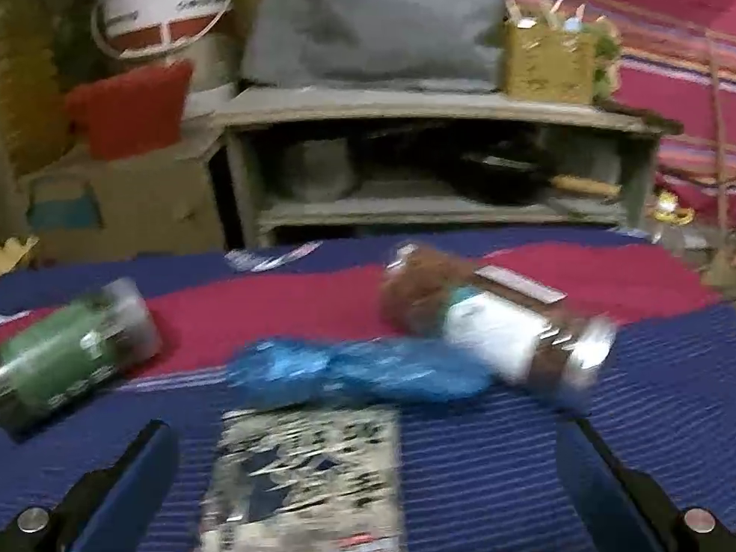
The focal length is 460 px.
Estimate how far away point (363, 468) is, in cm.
20.8
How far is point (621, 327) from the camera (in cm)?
29.1
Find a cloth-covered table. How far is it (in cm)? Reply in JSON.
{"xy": [627, 440], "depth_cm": 22.0}
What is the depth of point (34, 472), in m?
0.210
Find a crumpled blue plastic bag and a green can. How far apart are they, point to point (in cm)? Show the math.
Crumpled blue plastic bag: pixel (357, 373), depth ≈ 22.8 cm
Green can: pixel (66, 354), depth ≈ 23.9 cm
Offset in the image plane ≈ 17.9 cm
Depth offset = 23.9 − 22.8 = 1.1 cm
Distance = √(offset in the image plane² + depth offset²) = √(17.9² + 1.1²) = 17.9 cm
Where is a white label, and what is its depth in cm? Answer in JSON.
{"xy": [500, 328], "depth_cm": 24.5}
